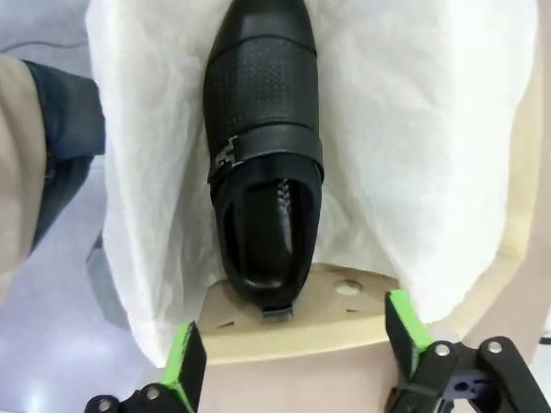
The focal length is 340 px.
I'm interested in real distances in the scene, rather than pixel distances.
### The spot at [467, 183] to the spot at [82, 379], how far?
171 cm

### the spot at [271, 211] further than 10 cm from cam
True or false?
true

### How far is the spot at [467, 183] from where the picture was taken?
25 cm

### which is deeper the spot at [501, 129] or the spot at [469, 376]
the spot at [501, 129]

